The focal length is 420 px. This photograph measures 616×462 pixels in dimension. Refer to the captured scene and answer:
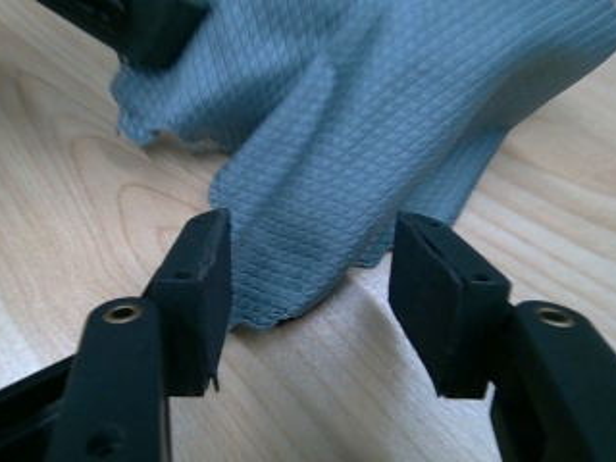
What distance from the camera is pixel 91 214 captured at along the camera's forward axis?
4.97 inches

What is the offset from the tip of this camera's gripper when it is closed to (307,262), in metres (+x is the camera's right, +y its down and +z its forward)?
(-0.001, 0.000, 0.000)

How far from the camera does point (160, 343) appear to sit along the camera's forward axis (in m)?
0.061

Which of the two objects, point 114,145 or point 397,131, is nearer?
point 397,131

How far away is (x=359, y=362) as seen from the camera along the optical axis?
0.363ft

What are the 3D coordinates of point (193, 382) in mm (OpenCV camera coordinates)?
(-20, 26, 71)

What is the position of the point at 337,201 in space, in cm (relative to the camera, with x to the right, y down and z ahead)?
(0.8, -0.8, 11.3)

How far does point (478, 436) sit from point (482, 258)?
0.054 m

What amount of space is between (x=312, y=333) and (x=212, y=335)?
44 millimetres

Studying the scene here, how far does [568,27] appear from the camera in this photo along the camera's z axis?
110 millimetres

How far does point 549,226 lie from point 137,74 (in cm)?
13.7

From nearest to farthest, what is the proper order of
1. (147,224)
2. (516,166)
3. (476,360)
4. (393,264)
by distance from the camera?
(476,360)
(393,264)
(147,224)
(516,166)

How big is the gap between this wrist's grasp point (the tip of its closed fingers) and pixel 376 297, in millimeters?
23

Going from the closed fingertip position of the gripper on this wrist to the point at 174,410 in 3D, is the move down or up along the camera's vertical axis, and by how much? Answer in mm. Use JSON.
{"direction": "down", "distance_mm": 36}

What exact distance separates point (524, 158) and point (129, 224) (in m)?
0.134

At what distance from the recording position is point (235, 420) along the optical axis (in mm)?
101

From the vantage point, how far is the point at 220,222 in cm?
8.7

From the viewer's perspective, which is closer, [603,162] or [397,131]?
[397,131]

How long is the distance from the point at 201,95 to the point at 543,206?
113 mm

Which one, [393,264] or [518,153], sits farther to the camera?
[518,153]

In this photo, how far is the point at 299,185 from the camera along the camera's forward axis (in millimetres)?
110

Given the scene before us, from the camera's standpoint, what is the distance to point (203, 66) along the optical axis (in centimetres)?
11.8

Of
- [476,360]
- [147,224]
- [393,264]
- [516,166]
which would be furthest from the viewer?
[516,166]

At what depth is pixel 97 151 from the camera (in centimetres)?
13.9

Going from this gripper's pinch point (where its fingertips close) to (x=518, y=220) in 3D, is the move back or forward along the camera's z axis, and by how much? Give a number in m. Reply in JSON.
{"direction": "forward", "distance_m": 0.024}

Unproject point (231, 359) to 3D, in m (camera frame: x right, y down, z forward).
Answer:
(-0.020, 0.034, 0.108)
